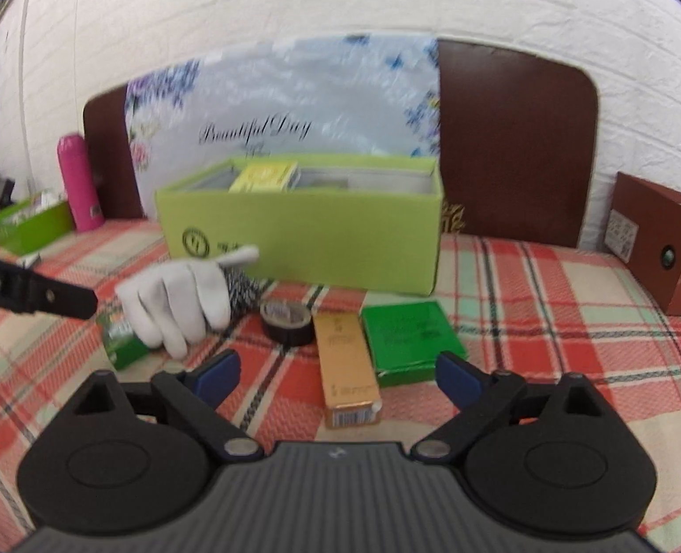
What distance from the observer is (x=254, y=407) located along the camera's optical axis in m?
0.184

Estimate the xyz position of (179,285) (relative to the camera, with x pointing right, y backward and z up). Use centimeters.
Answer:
(-11.9, -22.2, -0.7)

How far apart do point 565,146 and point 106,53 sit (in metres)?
0.762

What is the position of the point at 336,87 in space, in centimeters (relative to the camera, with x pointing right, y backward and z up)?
(-0.4, -34.4, 22.5)

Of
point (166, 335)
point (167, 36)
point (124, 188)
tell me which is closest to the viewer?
point (166, 335)

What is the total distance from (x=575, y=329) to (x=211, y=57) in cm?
52.9

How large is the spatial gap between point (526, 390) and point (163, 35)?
606 millimetres

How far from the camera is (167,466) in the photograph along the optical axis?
0.046 meters

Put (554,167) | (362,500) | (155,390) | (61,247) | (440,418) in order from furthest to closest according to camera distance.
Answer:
(61,247) → (554,167) → (440,418) → (155,390) → (362,500)

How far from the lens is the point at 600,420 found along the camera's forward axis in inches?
2.08

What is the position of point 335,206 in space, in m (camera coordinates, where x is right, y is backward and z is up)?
(-0.004, -0.249, 0.054)

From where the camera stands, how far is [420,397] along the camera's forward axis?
7.48 inches

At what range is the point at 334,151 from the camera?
0.383 m

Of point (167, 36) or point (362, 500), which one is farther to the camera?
point (167, 36)

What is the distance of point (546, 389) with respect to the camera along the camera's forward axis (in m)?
0.077

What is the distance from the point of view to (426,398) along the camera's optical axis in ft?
0.620

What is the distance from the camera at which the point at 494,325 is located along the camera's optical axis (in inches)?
9.48

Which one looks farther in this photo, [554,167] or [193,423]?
[554,167]

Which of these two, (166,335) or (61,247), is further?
(61,247)

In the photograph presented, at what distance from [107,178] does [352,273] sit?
538 mm

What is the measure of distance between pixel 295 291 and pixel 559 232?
0.340 meters

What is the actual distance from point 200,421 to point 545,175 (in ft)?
1.377

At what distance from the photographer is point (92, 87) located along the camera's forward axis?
1.390ft
